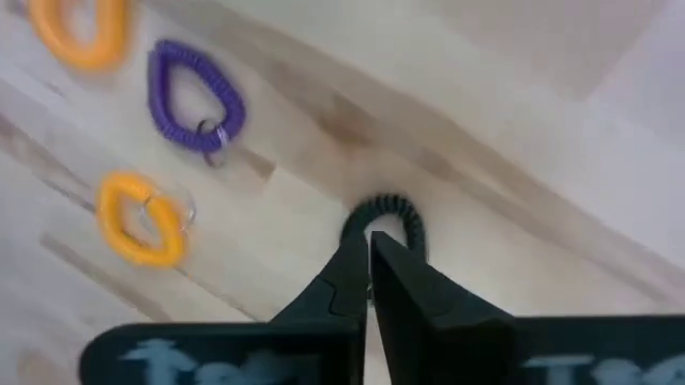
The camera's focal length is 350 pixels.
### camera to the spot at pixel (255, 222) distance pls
18.0 centimeters

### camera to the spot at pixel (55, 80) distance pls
18.3 centimeters

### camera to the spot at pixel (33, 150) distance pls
19.9 centimeters

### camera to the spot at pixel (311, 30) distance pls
14.9 centimeters

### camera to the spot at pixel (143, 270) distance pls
20.5 centimeters

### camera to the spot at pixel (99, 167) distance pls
19.2 centimeters

